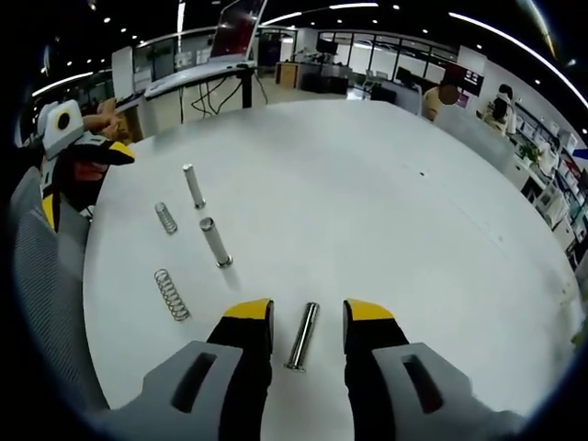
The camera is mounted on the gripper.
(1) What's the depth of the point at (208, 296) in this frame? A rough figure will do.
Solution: 6 inches.
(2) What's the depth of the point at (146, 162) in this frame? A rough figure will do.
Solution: 12 inches.
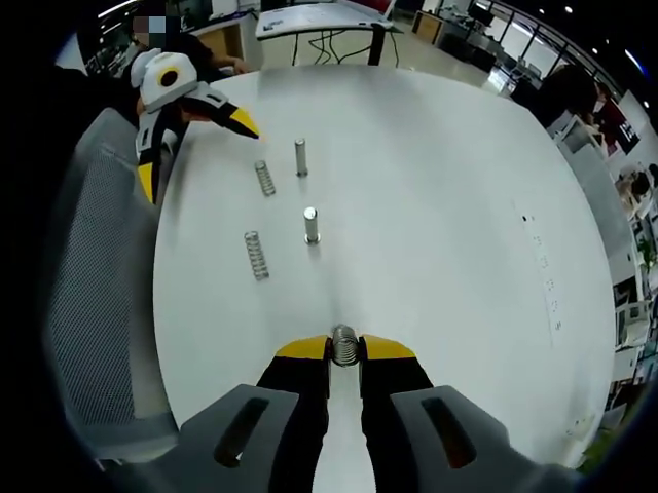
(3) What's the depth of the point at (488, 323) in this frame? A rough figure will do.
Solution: 8 inches.
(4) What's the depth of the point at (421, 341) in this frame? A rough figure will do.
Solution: 8 inches.
